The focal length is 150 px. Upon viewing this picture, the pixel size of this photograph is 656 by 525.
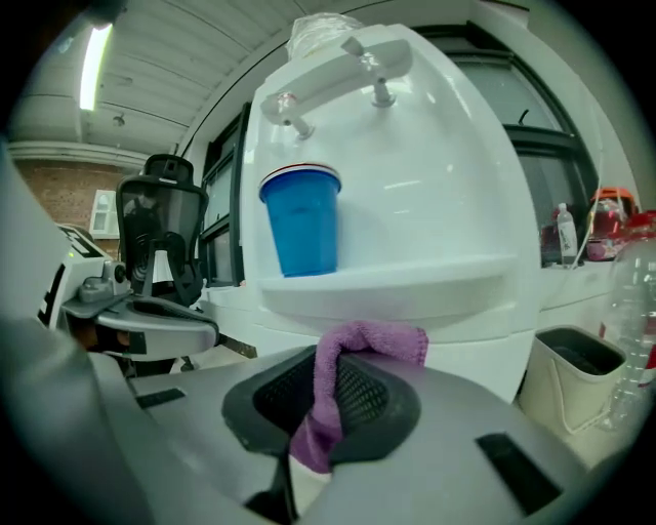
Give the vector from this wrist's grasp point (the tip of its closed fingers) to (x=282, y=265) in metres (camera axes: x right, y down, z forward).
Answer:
(-0.028, -0.055, 0.009)

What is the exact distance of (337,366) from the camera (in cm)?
8.3

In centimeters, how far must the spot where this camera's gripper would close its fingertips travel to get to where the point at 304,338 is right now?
3.9

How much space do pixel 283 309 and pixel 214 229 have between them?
1.811 meters

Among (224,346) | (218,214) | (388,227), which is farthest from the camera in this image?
(218,214)

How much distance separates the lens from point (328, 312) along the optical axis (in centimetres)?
12.1

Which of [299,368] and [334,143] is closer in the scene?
[299,368]

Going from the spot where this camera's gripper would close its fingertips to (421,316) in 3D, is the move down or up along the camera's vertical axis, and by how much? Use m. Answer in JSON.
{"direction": "up", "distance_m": 0.023}

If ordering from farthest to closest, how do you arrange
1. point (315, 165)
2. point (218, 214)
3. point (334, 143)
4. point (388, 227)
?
point (218, 214)
point (334, 143)
point (388, 227)
point (315, 165)

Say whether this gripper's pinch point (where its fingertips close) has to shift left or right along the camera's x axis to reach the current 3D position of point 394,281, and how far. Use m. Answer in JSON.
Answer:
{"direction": "right", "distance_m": 0.043}

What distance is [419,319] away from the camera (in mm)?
90

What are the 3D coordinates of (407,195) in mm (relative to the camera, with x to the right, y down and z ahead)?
(69, -64, 121)

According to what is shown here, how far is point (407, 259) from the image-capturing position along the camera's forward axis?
123 mm

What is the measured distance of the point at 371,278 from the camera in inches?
3.43

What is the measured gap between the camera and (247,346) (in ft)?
2.432

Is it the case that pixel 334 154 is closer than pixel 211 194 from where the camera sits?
Yes

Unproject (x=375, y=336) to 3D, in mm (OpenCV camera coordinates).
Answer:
(28, 42, 87)

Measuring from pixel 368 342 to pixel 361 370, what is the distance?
24 mm

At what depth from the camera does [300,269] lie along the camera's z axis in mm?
109

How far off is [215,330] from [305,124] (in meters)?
0.260

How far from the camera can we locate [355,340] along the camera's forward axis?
0.087 m

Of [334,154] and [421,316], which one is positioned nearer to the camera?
[421,316]

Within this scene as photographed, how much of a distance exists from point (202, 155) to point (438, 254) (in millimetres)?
2867

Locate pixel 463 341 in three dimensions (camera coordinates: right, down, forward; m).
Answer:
(0.093, 0.051, 0.080)

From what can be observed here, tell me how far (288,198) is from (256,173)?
13.0 centimetres

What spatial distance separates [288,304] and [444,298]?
0.124 m

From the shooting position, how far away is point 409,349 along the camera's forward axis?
8.2cm
